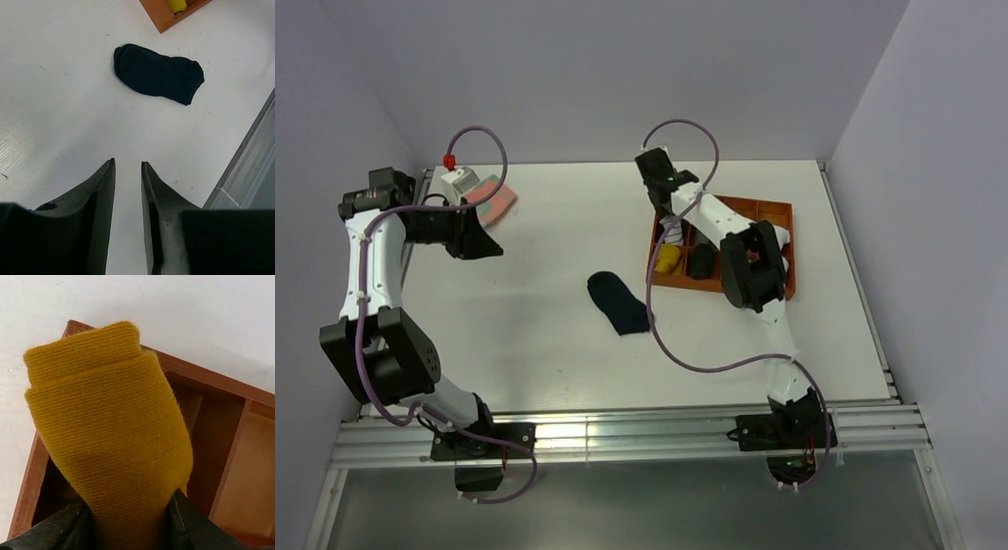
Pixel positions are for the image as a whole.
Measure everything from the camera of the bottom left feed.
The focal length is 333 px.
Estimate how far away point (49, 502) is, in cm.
17.3
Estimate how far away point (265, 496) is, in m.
0.233
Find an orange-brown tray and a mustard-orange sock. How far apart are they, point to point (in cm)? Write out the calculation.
Orange-brown tray: pixel (206, 378), depth ≈ 15.0 cm
Mustard-orange sock: pixel (109, 432), depth ≈ 10.2 cm
Gap in the image plane ≈ 4.7 cm
Depth gap = 15.0 - 10.2 = 4.8 cm
Total distance = sqrt(gap in the image plane^2 + depth gap^2) = sqrt(4.7^2 + 4.8^2) = 6.7 cm
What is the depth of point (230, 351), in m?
0.205
